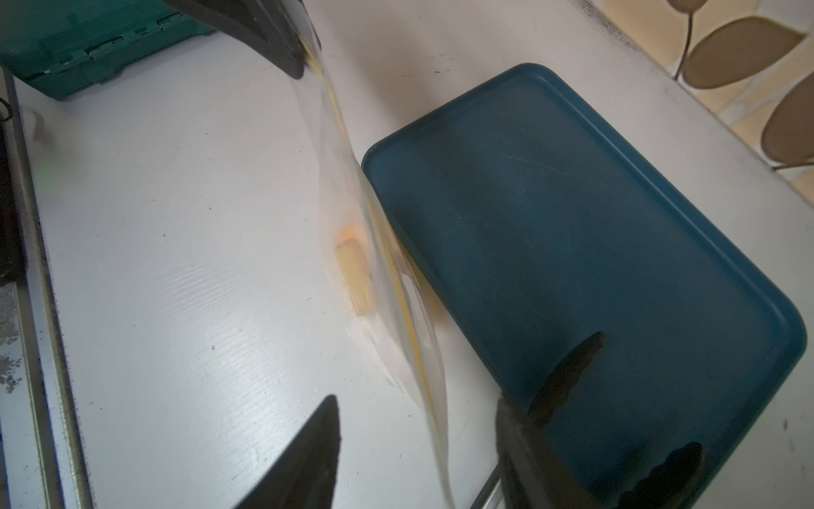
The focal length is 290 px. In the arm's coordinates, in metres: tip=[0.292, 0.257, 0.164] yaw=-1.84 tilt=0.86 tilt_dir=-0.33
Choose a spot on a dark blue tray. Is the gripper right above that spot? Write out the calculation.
Dark blue tray: at (558, 244)
Going straight down, the gripper lands at: (400, 391)
Offset right in the image: about 0.152 m
Offset up in the image: about 0.124 m
Image right, in the arm's axes = (cos(yaw), sin(yaw)) = (cos(-1.84), sin(-1.84)) = (-0.266, -0.964)
Image up, in the arm's axes = (-sin(yaw), cos(yaw)) = (0.964, -0.266)
Move = offset right * image right + offset up * image up = 0.152 * (-0.266, -0.964) + 0.124 * (0.964, -0.266) = (0.079, -0.180) m
Goal = tip + move = (0.292, 0.257) + (0.079, -0.180) = (0.371, 0.077) m
Length of the move = sqrt(0.079^2 + (-0.180)^2) = 0.197 m
Lined up (within 0.02 m)? 0.197 >= 0.02, so no
